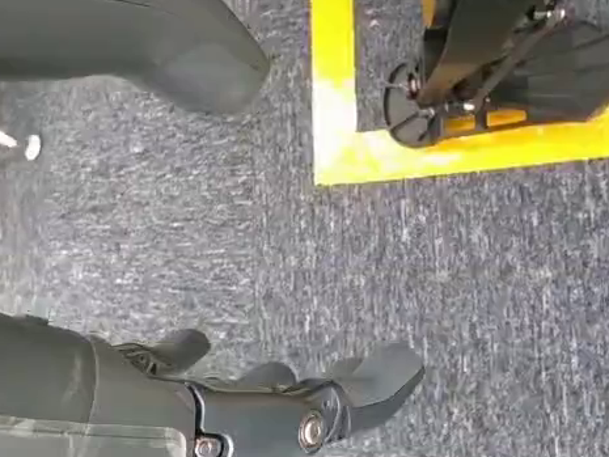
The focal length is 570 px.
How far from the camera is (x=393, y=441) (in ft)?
2.273

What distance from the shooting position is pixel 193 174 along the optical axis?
88.9cm

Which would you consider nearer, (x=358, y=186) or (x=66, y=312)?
(x=358, y=186)

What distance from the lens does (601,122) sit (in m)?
0.585

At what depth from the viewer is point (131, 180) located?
0.966 metres

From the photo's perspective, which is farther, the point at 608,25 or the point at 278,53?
the point at 278,53

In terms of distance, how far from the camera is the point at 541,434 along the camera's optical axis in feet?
1.984

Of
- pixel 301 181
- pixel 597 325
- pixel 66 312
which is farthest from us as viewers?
pixel 66 312

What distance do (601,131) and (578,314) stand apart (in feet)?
0.612

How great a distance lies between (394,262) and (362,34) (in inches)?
11.73

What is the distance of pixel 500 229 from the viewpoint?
2.079 feet

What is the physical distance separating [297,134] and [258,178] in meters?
0.089

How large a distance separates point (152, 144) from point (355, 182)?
0.393 metres

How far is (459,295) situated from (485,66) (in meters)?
0.272

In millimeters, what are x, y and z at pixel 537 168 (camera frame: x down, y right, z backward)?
(-64, 246, -616)

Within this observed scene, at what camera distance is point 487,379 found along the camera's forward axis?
63.6 centimetres

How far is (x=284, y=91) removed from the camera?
2.631ft

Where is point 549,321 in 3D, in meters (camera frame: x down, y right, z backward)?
(0.096, 0.253, -0.605)

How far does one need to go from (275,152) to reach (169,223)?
23.2cm

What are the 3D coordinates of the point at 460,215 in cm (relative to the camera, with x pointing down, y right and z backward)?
(-1.5, 17.6, -65.9)

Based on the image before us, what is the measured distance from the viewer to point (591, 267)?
586 millimetres

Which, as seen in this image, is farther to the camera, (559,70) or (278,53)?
(278,53)

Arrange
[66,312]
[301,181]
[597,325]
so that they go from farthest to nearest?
1. [66,312]
2. [301,181]
3. [597,325]
